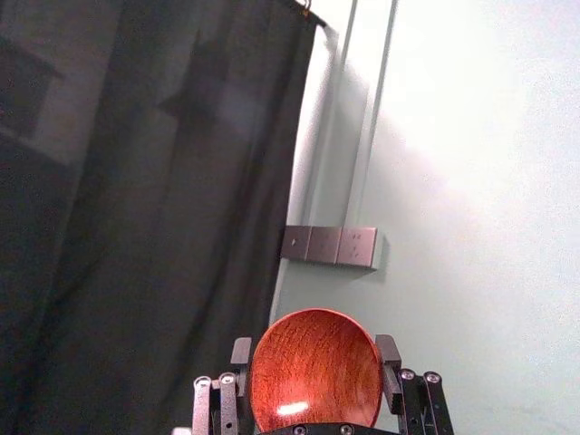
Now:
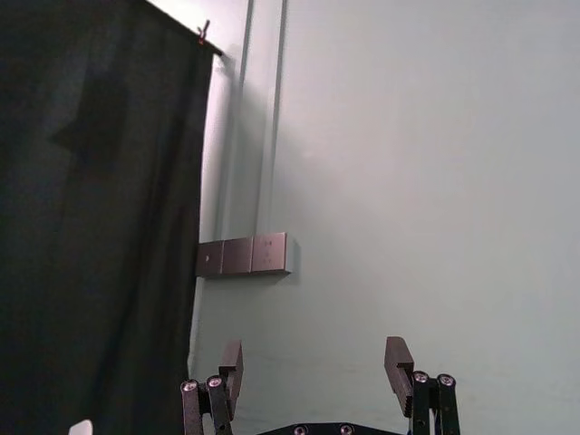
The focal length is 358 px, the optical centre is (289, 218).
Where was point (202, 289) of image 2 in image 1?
[285, 270]
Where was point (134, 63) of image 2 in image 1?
[238, 38]
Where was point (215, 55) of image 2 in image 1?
[318, 26]
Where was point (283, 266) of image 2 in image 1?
[369, 263]
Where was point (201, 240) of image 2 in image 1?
[288, 222]
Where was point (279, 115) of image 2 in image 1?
[382, 98]
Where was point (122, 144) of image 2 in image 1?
[222, 121]
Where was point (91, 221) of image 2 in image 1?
[189, 196]
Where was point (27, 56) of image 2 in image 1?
[145, 34]
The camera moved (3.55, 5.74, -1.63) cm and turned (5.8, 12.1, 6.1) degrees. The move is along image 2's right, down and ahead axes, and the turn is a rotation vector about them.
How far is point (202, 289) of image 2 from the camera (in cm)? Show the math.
In image 1: (285, 270)
Lens distortion: small
Without the rotation = (285, 270) rotated by (-5.8, -12.1, -6.1) degrees = (215, 314)
Disparity in y = 314 - 289 = 25 px
Pixels from centre = 314 - 218 = 96 px
Depth = (focal length × move down - pixels from centre × move ahead) / disparity = (358 × 5.74 - 96 × (-1.63)) / 25 = (2054.92 - (-156.48)) / 25 = 2211.4 / 25 = 88.5 cm
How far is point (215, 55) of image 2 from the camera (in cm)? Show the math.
In image 1: (318, 26)
Lens distortion: small
Without the rotation = (318, 26) rotated by (-5.8, -12.1, -6.1) degrees = (225, 71)
Disparity in y = 71 - 55 = 16 px
Pixels from centre = 71 - 218 = -147 px
Depth = (focal length × move down - pixels from centre × move ahead) / disparity = (358 × 5.74 - (-147) × (-1.63)) / 16 = (2054.92 - 239.61) / 16 = 1815.31 / 16 = 113.5 cm
